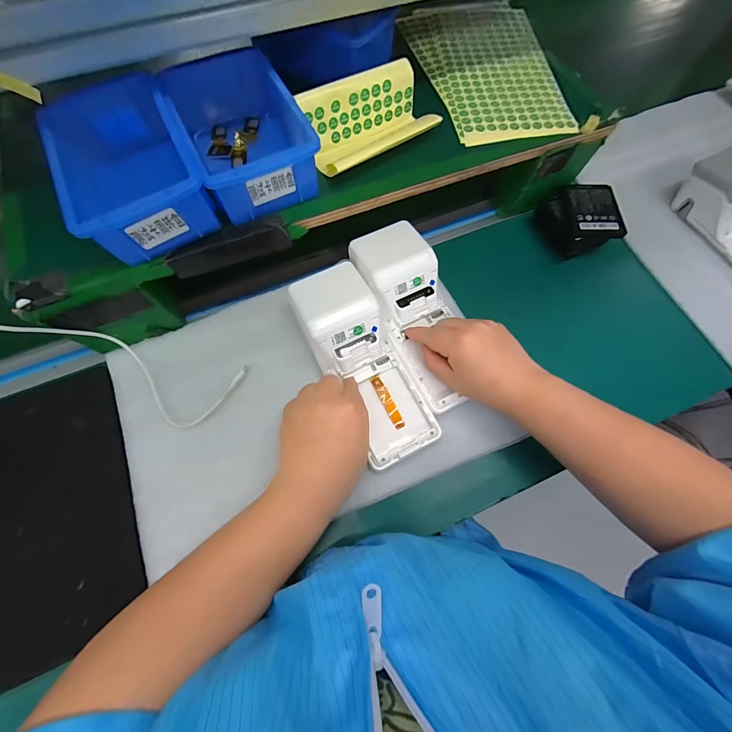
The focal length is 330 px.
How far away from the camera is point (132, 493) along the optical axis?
0.313m

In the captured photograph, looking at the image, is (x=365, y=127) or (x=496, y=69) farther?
(x=496, y=69)

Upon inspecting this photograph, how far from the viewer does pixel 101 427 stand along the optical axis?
332mm

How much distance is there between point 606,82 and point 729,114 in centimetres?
101.5

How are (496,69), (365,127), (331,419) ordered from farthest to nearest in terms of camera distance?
(496,69) → (365,127) → (331,419)

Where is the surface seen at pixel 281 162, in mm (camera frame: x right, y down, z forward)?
(-67, -162, 265)

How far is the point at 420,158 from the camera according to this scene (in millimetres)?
337

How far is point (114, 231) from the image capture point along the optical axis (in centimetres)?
24.4

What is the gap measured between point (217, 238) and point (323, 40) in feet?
0.731

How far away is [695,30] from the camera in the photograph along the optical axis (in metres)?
0.952

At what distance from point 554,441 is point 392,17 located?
0.435m

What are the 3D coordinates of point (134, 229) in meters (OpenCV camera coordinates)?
(-0.176, -0.104, 0.252)

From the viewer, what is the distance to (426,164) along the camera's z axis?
1.104 ft

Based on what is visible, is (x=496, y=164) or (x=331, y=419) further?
(x=496, y=164)

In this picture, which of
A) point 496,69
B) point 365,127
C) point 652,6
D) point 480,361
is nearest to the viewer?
point 480,361

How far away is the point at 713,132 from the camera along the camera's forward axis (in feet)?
1.639

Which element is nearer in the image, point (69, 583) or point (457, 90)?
point (69, 583)

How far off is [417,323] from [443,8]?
40.4cm

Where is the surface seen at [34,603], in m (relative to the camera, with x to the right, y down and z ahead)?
(-0.280, 0.200, 0.280)

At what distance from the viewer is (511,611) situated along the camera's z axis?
0.610 feet

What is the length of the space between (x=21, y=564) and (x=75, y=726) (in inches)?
7.32

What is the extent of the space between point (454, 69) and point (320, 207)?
23.4 centimetres

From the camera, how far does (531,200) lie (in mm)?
411
